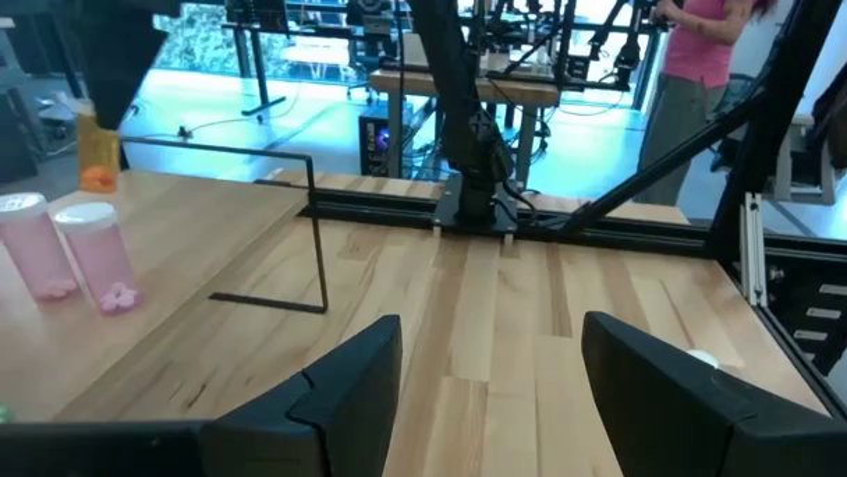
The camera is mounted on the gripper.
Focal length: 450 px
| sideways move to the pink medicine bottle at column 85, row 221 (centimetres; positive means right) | -20.3 |
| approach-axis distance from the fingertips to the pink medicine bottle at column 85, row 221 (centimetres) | 13.0 |
